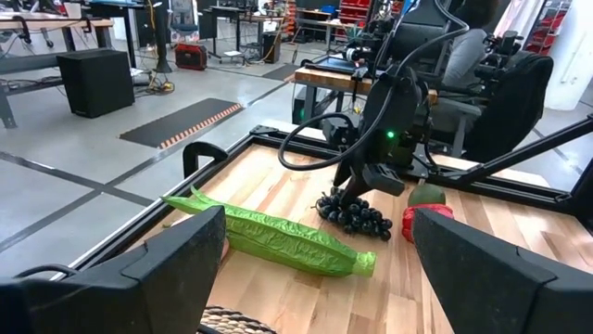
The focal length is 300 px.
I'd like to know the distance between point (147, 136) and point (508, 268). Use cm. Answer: 292.1 cm.
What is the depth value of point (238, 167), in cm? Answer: 65.3 cm.
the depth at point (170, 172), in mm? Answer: 2162 mm.
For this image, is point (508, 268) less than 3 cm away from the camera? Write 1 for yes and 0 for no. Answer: 0
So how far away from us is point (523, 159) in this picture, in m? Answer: 0.581 m.
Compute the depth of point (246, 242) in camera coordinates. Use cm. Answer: 42.3 cm.
